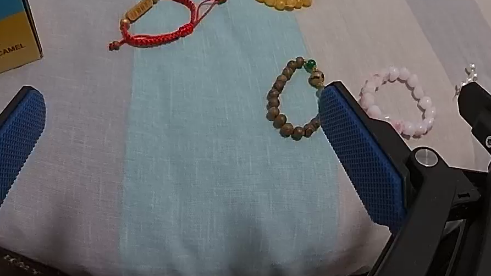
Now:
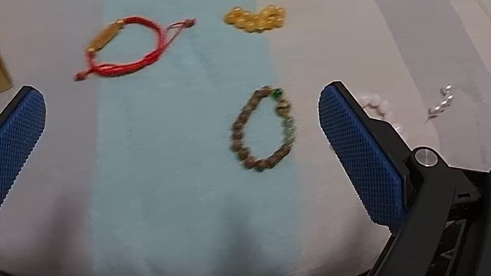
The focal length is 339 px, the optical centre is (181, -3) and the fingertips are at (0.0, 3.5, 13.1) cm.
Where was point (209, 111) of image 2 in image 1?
[243, 81]
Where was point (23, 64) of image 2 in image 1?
[52, 37]
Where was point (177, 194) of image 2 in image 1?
[213, 164]
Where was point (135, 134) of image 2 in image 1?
[170, 103]
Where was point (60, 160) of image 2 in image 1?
[89, 131]
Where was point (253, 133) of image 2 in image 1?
[288, 101]
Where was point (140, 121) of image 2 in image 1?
[175, 90]
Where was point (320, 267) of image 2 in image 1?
[357, 246]
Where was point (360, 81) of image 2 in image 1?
[388, 57]
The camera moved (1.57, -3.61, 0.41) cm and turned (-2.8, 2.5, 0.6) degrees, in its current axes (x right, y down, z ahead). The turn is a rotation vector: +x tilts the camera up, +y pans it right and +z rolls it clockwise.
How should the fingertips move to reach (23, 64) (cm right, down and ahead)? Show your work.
In image 1: (52, 37)
Lens distortion: too large to triangulate
Depth ≈ 26.0 cm
Right of the camera ≈ -13.3 cm
Down from the camera ≈ 5.7 cm
From the fingertips = (right, down, depth) − fingertips = (-13.3, 5.7, 26.0) − (0.0, 3.5, 13.1) = (-13.3, 2.2, 12.9) cm
Between the fingers? no
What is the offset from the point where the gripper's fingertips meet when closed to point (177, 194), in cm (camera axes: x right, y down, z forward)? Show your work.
In image 1: (213, 164)
Lens distortion: too large to triangulate
Depth ≈ 20.1 cm
Right of the camera ≈ -0.3 cm
Down from the camera ≈ 13.3 cm
From the fingertips = (right, down, depth) − fingertips = (-0.3, 13.3, 20.1) − (0.0, 3.5, 13.1) = (-0.3, 9.8, 7.0) cm
Between the fingers? no
